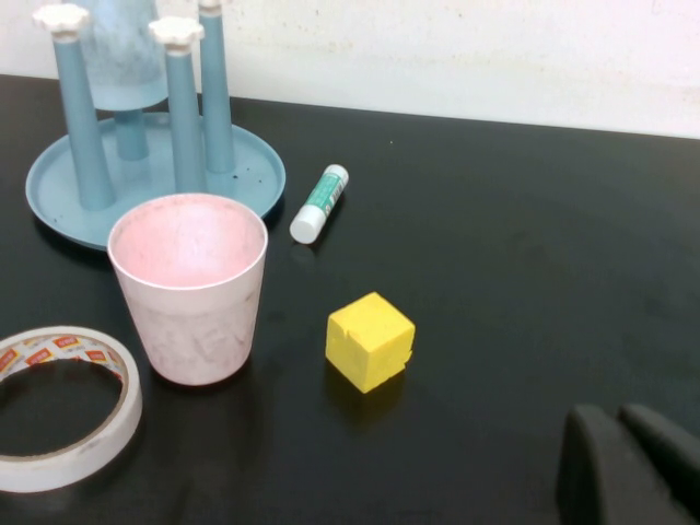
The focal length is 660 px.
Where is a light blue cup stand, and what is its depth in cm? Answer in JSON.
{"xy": [151, 152], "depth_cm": 51.0}
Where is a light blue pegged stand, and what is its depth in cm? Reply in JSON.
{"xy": [117, 163], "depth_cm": 49.3}
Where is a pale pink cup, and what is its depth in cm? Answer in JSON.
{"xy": [186, 251], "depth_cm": 36.1}
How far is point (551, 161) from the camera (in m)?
0.568
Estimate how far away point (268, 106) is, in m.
0.595
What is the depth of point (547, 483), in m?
0.327
